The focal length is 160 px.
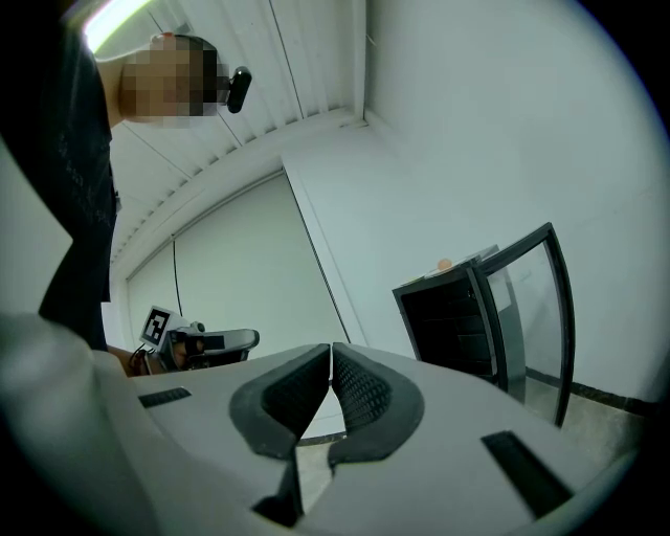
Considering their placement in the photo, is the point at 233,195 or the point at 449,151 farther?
the point at 233,195

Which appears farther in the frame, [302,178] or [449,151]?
[302,178]

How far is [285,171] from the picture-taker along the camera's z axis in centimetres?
139.1

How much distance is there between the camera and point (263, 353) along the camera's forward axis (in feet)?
4.106

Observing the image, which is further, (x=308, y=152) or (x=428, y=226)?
(x=308, y=152)

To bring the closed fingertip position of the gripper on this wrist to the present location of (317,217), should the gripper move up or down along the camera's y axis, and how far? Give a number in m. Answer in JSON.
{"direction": "up", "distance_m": 0.443}

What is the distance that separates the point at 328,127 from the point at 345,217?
1.112m

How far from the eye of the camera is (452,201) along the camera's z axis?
944 millimetres

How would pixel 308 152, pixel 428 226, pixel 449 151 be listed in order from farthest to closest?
pixel 308 152 → pixel 428 226 → pixel 449 151

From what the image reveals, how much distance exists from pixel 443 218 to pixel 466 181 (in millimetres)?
349

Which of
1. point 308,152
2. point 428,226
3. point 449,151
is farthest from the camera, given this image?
point 308,152

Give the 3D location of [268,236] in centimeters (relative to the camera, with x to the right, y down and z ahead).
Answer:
(-63.6, -28.1, 141.3)

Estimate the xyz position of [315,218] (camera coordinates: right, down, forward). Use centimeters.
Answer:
(-16.1, -38.0, 122.5)

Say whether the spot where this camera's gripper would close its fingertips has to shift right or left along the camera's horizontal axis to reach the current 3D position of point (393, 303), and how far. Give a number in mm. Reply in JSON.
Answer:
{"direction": "right", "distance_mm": 417}

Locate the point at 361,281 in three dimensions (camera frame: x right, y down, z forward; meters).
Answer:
(0.185, 0.110, 1.122)

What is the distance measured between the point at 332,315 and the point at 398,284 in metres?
0.574

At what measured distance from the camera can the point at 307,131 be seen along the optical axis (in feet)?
4.368

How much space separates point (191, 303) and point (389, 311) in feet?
6.721

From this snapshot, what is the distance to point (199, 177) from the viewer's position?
1300 millimetres

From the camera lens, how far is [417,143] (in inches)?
38.89

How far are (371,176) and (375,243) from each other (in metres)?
0.621

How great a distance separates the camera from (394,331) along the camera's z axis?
3.442 feet

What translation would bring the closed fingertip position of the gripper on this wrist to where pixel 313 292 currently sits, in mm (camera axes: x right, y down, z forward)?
(-179, 170, 1189)

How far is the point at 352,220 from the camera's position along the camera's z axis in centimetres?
120.3

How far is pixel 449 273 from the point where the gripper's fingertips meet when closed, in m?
0.493

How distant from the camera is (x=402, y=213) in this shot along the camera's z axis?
1177 mm

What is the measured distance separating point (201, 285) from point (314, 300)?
4.241ft
